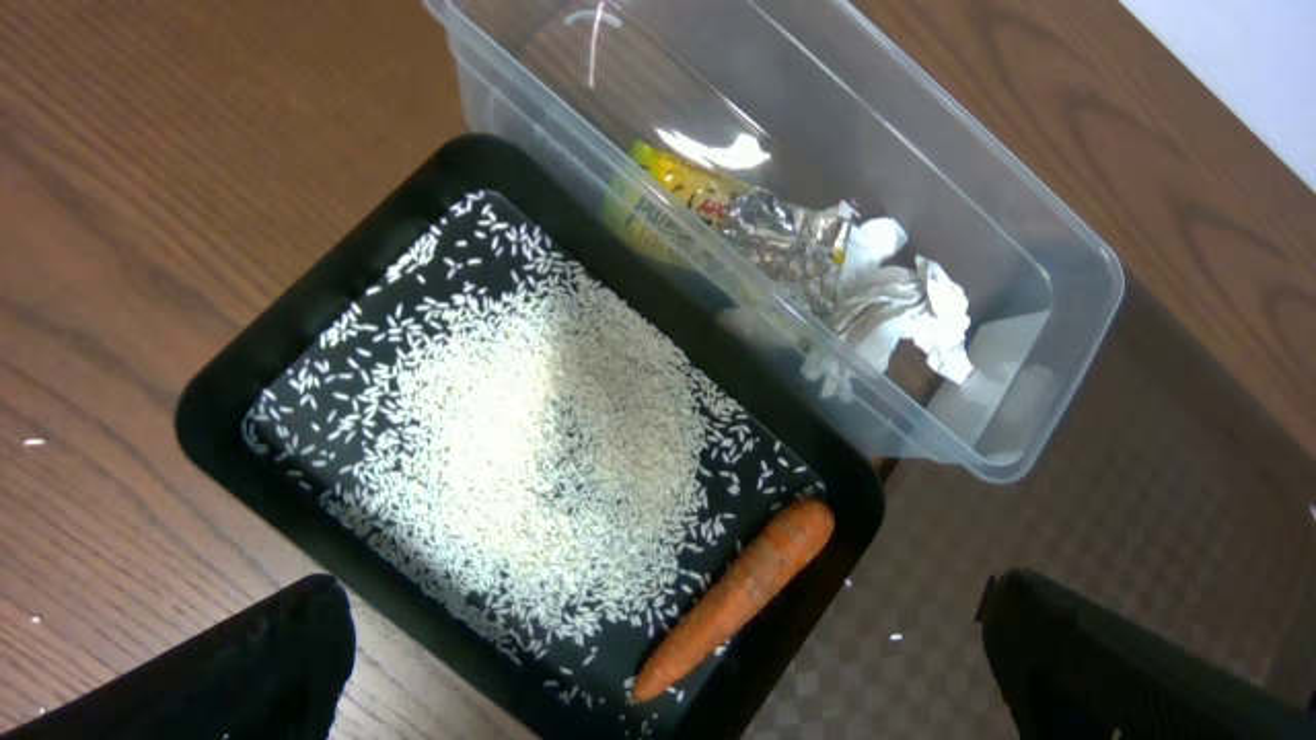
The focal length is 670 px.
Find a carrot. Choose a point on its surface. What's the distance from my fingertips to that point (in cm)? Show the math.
Where the fingertips would meet: at (656, 607), depth ≈ 9.5 cm
Carrot: at (788, 543), depth ≈ 32.1 cm
Ahead = object depth - fingertip depth = 32.1 - 9.5 = 22.6 cm
Right of the fingertips ≈ 6.1 cm
Down from the fingertips ≈ 4.9 cm
Total distance = √(ahead² + right² + down²) = √(22.6² + 6.1² + 4.9²) = 23.9 cm
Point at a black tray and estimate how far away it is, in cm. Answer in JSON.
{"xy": [478, 163], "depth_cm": 32.0}
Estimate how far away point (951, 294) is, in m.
0.340
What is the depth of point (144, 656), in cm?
27.5
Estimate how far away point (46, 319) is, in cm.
28.3
